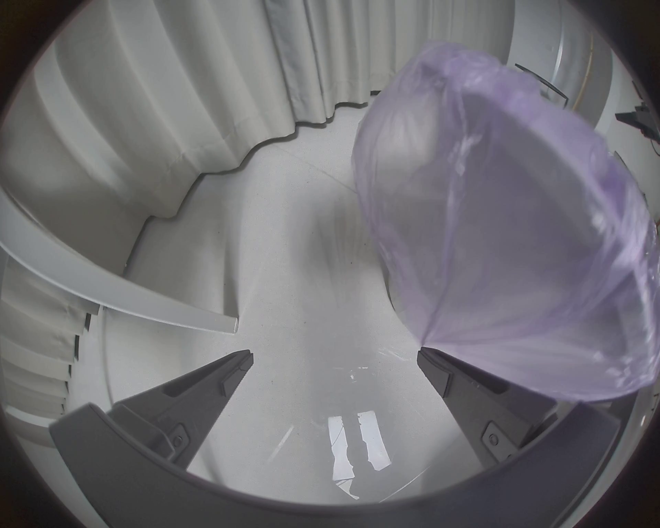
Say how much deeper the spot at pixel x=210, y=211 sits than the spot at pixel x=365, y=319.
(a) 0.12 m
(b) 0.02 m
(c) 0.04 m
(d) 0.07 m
a
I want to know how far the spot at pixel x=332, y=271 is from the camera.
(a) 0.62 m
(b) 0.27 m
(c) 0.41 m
b
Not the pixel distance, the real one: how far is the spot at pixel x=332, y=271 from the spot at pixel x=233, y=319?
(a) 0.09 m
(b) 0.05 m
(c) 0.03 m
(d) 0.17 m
d
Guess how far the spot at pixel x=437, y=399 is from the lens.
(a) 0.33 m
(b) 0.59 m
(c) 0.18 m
c
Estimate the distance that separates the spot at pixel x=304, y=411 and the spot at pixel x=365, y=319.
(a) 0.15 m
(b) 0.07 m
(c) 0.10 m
a
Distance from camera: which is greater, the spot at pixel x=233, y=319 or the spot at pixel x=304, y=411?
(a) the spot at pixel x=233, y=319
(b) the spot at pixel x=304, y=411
a
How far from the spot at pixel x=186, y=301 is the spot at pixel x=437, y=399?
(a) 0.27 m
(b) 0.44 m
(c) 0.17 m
b
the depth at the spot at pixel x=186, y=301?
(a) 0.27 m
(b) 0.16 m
a
